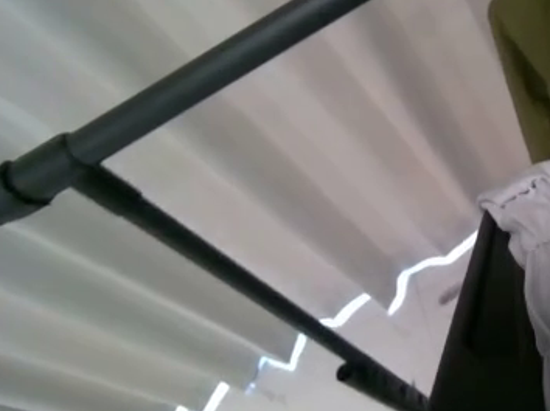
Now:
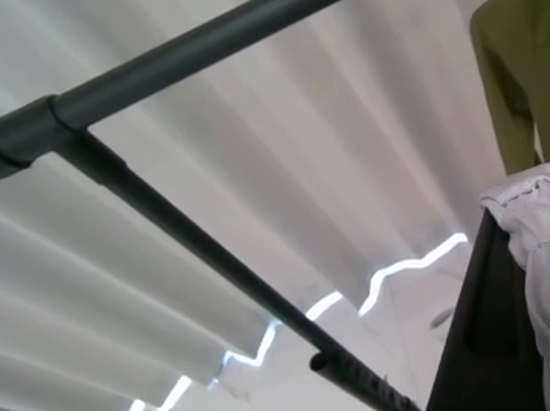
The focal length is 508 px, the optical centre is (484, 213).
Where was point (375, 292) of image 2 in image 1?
[401, 291]
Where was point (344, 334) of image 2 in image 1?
[372, 337]
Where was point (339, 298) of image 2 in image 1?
[367, 299]
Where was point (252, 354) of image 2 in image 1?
[286, 359]
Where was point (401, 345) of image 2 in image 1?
[430, 344]
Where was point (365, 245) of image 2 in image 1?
[389, 246]
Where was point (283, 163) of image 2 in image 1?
[304, 171]
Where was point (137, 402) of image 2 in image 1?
[180, 408]
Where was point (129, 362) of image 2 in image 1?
[169, 370]
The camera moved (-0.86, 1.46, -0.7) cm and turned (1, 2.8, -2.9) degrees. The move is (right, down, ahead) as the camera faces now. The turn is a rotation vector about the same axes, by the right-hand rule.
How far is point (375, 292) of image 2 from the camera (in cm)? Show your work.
In image 1: (401, 291)
Lens distortion: small
With the camera's turn undone = (401, 291) rotated by (-1, -2.8, 2.9) degrees = (371, 296)
Parallax in x = 371 - 375 = -4 px, too small to triangulate
Depth by eye ≈ 157.9 cm
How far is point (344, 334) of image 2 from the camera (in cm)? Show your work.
In image 1: (372, 337)
Lens distortion: small
With the camera's turn undone = (372, 337) rotated by (-1, -2.8, 2.9) degrees = (339, 341)
Parallax in y = 341 - 334 = 7 px, too small to triangulate
Depth by eye ≈ 152.2 cm
